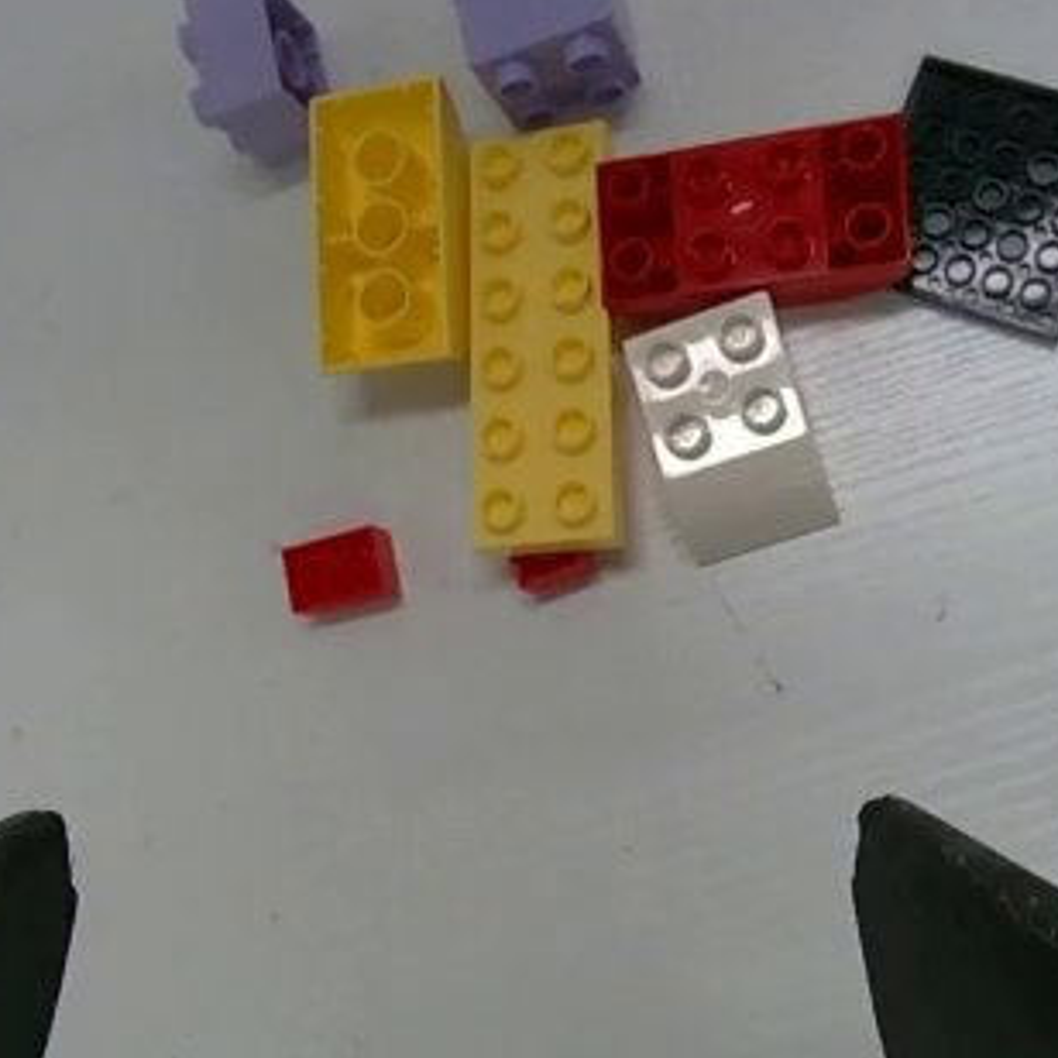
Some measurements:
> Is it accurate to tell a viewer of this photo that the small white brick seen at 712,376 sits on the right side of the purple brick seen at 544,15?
yes
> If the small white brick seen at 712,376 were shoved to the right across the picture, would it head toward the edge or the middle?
the edge
